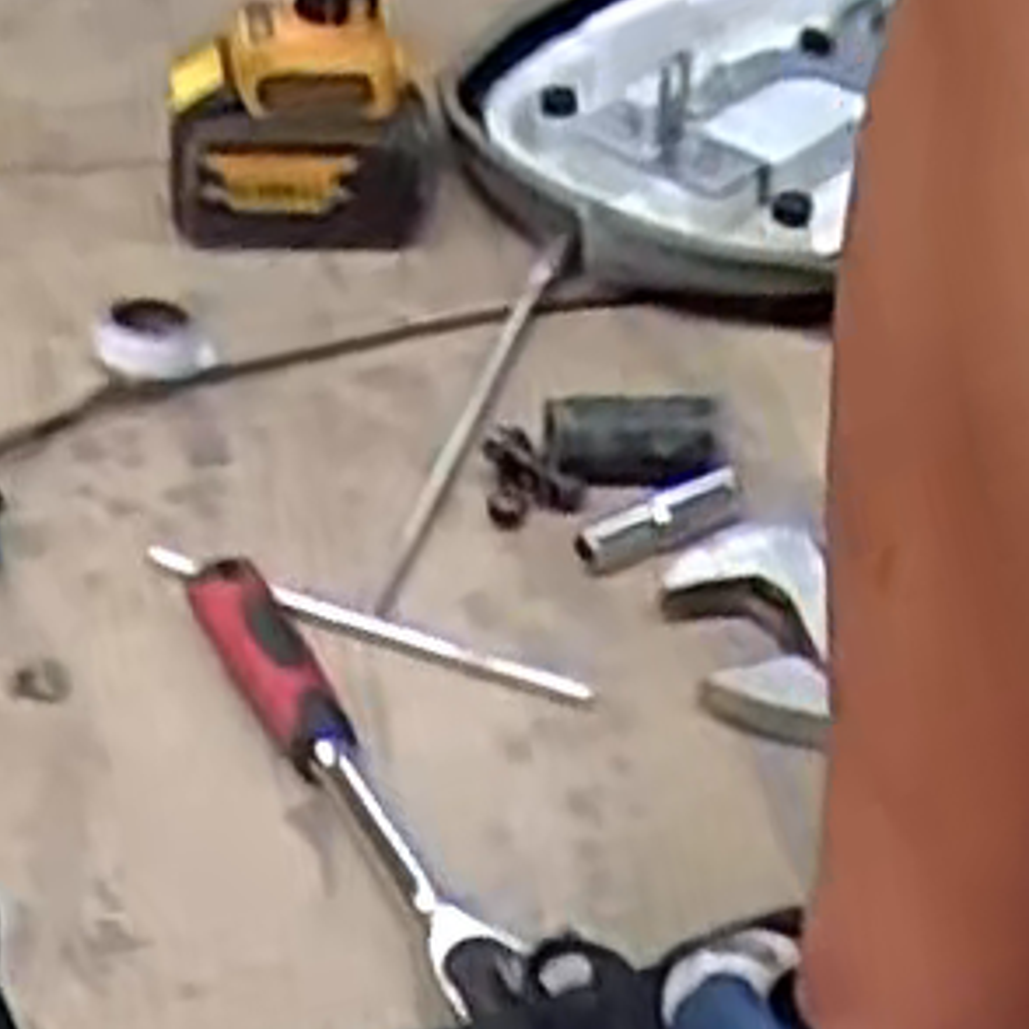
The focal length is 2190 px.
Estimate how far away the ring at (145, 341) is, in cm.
96.8
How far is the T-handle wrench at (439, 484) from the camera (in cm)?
94.9
